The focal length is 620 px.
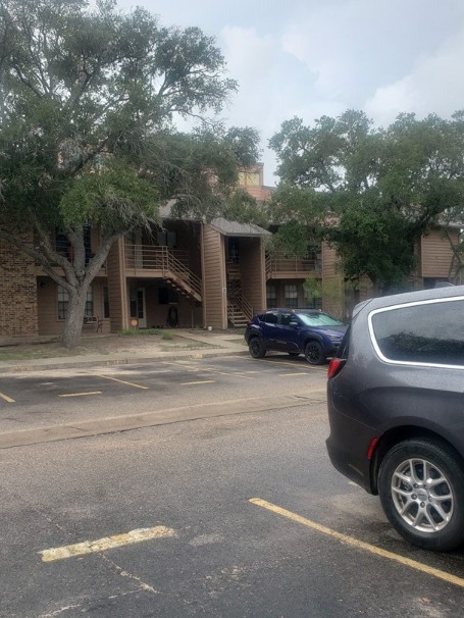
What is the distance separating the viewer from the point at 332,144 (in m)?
27.7

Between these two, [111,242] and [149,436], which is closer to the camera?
[149,436]

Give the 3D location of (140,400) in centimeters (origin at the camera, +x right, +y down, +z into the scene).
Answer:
(-168, 167, 1121)

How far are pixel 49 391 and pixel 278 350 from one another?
7986 mm

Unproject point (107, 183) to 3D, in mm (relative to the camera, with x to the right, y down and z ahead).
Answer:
(-3611, -3648, 17973)

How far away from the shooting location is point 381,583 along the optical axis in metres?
3.70

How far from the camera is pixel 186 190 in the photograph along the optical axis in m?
21.9

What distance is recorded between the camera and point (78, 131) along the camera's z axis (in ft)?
60.8

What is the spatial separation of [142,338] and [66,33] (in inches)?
457

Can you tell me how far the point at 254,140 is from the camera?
74.4 feet

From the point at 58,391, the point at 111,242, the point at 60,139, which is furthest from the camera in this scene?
the point at 111,242

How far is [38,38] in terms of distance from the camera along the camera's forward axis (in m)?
20.5

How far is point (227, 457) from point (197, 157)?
635 inches

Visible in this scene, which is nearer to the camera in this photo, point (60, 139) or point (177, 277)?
point (60, 139)

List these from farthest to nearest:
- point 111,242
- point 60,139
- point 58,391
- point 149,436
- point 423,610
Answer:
1. point 111,242
2. point 60,139
3. point 58,391
4. point 149,436
5. point 423,610

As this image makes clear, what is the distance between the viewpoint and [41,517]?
4.94m

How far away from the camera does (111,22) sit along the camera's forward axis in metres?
20.3

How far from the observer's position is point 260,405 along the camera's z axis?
1051 centimetres

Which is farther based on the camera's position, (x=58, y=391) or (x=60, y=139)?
(x=60, y=139)

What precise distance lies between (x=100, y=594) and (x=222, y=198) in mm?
20364

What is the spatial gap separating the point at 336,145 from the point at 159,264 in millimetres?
10189

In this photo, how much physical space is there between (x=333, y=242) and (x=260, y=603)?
2632 centimetres

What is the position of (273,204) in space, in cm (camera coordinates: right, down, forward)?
(182, -456, 2726)
